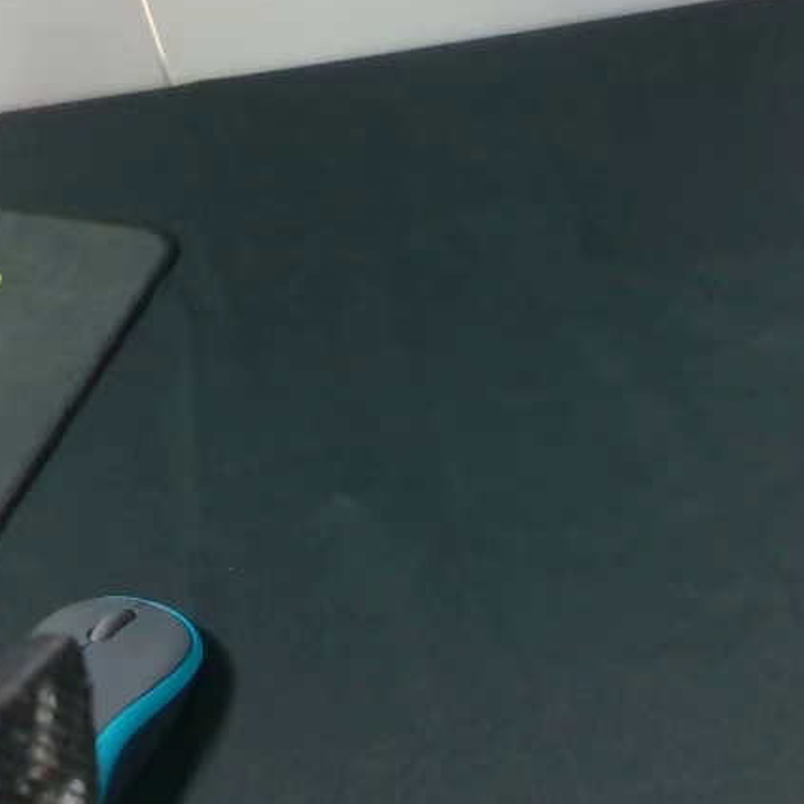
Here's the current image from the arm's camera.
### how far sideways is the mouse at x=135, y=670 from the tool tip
About 117 mm to the left, I think.

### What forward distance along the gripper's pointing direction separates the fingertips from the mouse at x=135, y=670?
About 216 mm.

